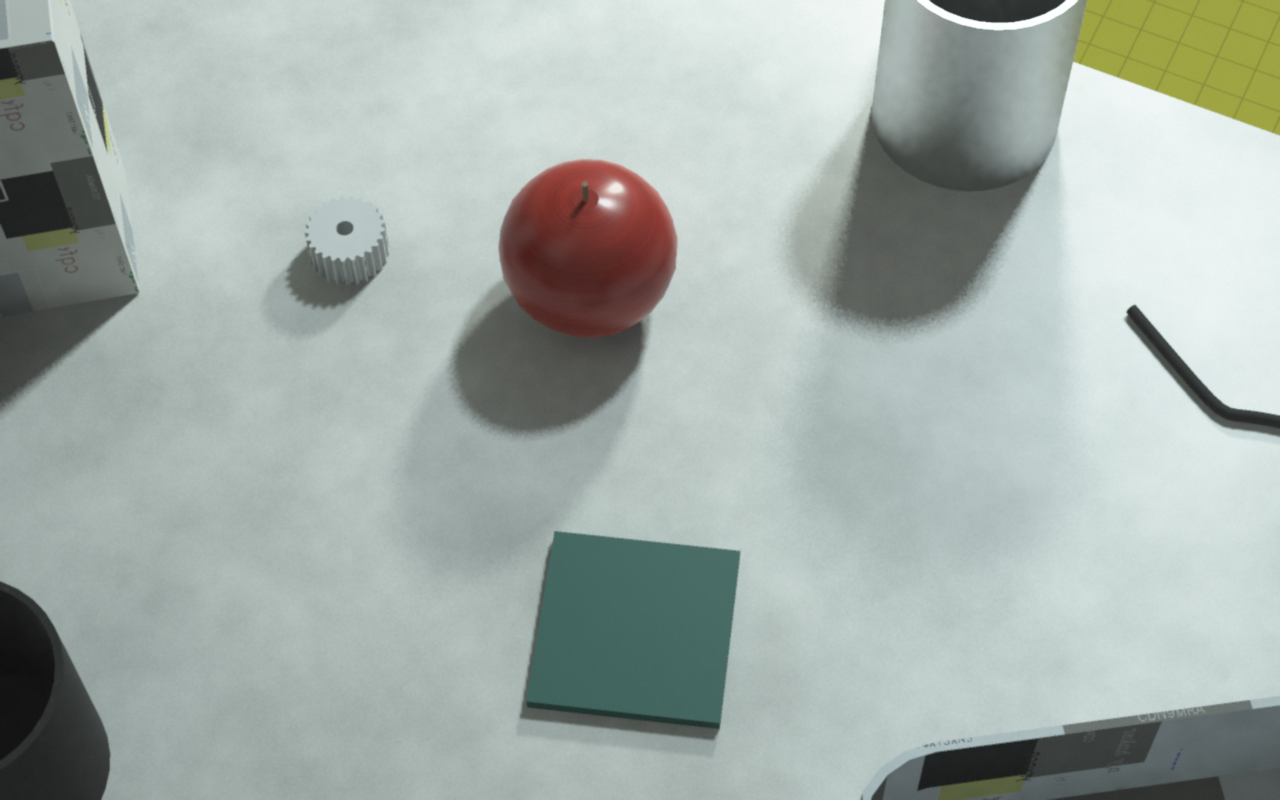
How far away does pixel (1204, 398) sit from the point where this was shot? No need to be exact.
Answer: I'd estimate 0.97 meters.
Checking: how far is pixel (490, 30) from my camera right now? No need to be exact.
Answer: Around 1.08 meters.
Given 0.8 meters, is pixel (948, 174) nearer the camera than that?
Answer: No
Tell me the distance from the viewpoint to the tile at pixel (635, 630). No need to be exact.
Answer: I'd say 0.92 meters.
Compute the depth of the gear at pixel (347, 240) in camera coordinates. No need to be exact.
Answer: I'd estimate 1.00 meters.
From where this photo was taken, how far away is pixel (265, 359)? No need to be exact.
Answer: Approximately 0.99 meters.
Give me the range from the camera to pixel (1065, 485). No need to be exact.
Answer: Maybe 0.96 meters.
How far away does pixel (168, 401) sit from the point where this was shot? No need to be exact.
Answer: That's 0.98 meters.
